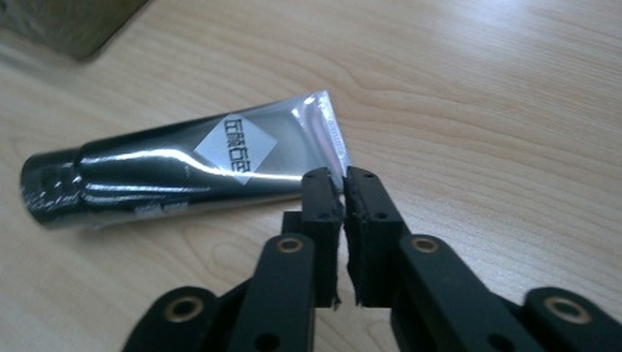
distance camera to the black tube at (167, 172) = 14.6 centimetres
the point at (88, 13) behind the point at (502, 273) (depth) = 5.7 centimetres
nearer to lens (the point at (382, 251) / the point at (101, 40)) = the point at (382, 251)
the point at (371, 145) camera distance = 17.5 centimetres
lens-to-point at (380, 332) distance = 13.9 centimetres
